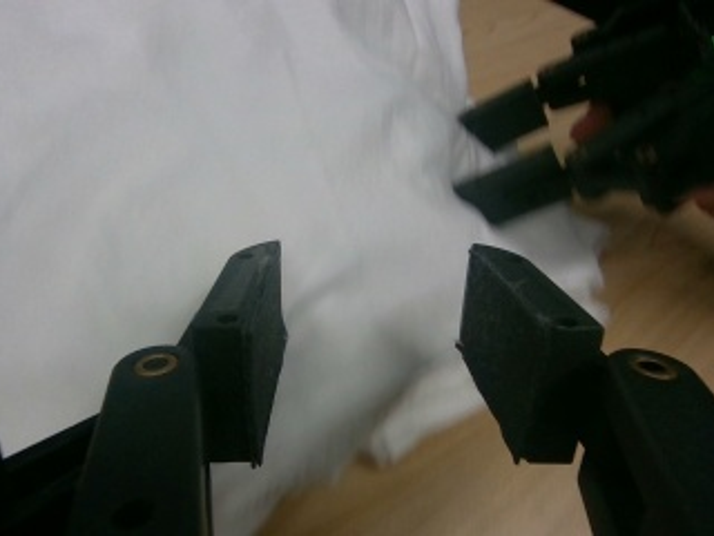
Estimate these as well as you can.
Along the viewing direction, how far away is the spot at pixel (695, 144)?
About 0.143 m.

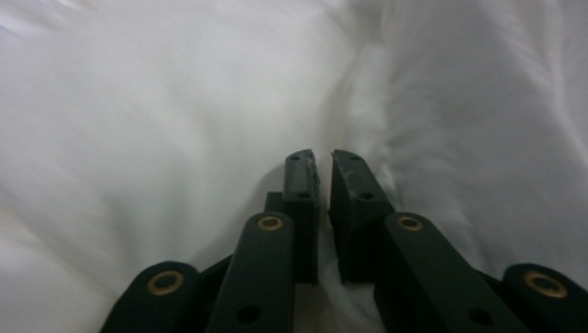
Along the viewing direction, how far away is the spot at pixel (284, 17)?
About 0.199 m.

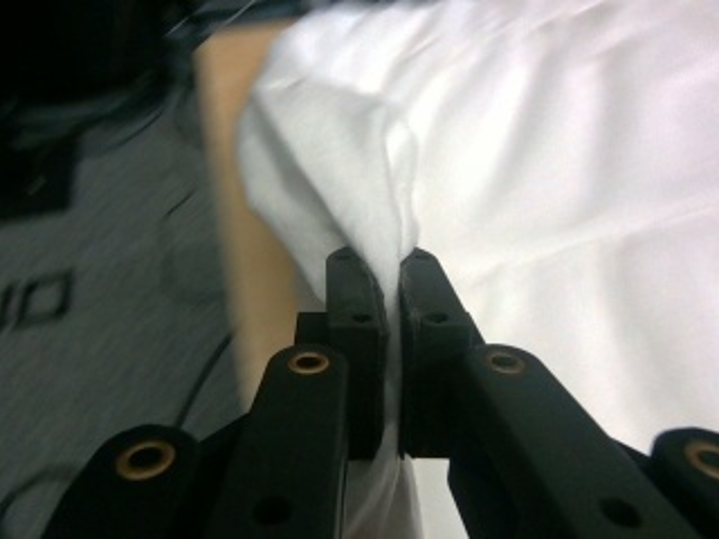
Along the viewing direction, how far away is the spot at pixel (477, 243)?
About 0.246 m.

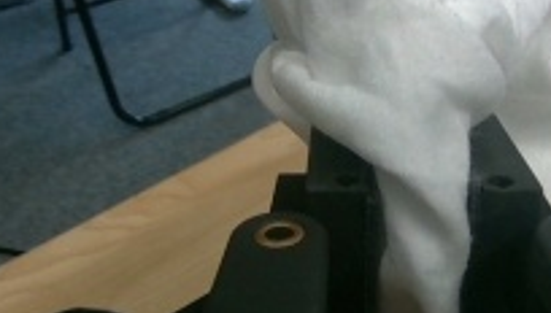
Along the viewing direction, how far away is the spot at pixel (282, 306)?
About 0.064 m.

